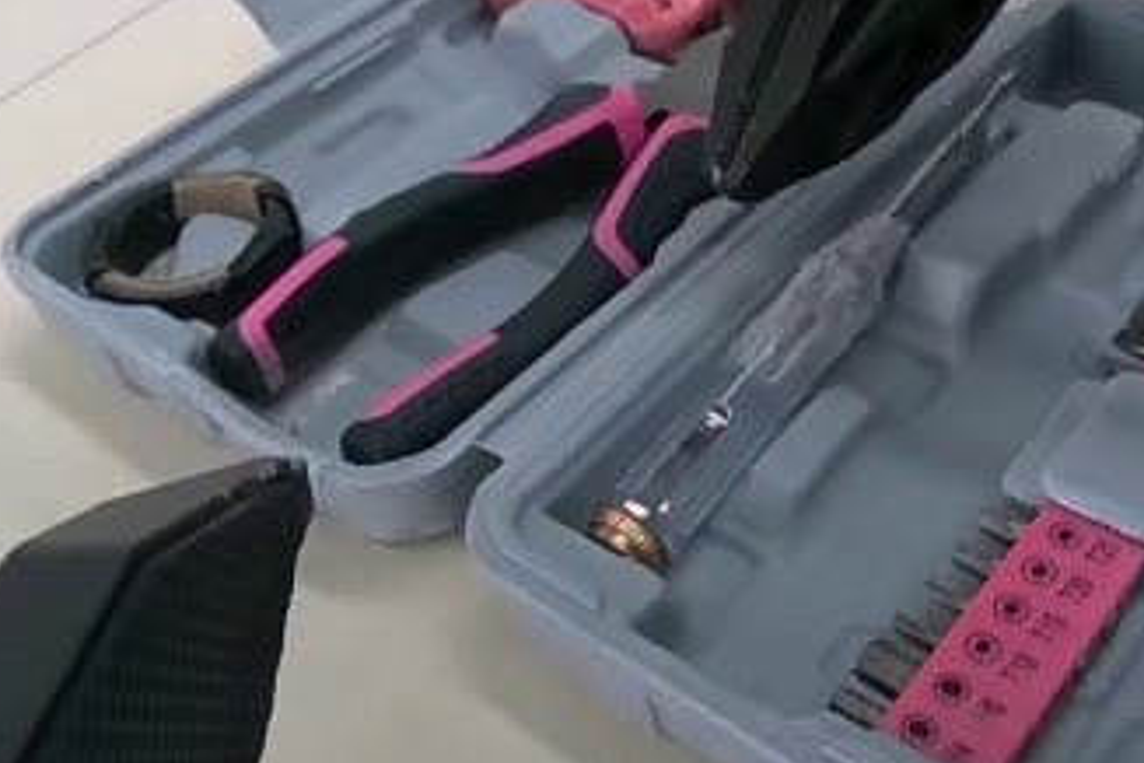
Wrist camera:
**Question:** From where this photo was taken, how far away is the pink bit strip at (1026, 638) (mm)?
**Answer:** It's about 181 millimetres away.

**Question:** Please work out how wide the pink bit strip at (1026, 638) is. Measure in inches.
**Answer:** It measures about 0.6 inches.

